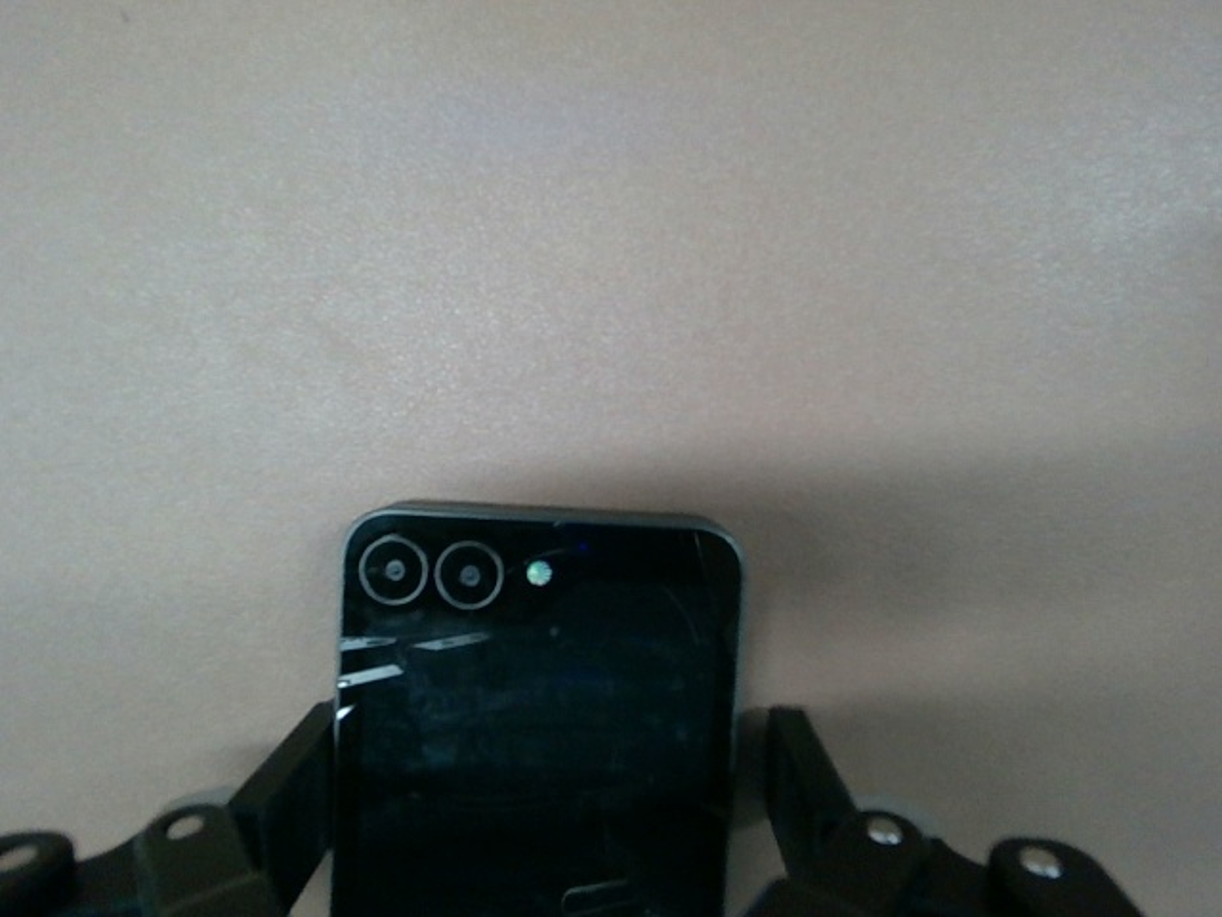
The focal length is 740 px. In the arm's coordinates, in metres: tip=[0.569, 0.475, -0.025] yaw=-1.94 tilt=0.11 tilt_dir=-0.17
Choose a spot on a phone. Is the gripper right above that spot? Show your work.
Phone: pixel (537, 692)
Where the gripper would land: (567, 730)
Offset right in the picture ~ -0.003 m
Offset up in the picture ~ 0.020 m
Picture right, in the arm's axes = (cos(yaw), sin(yaw)) = (cos(-1.94), sin(-1.94)) = (-0.361, -0.933)
Picture up, in the arm's axes = (-sin(yaw), cos(yaw)) = (0.933, -0.361)
Move = offset right * picture right + offset up * picture up = -0.003 * (-0.361, -0.933) + 0.020 * (0.933, -0.361) = (0.020, -0.004) m
Target = tip + move = (0.569, 0.475) + (0.020, -0.004) = (0.589, 0.471) m
Distance to move = sqrt(0.020**2 + (-0.004)**2) = 0.02040 m
Lined up (within 0.02 m)? 0.02040 >= 0.02, so no
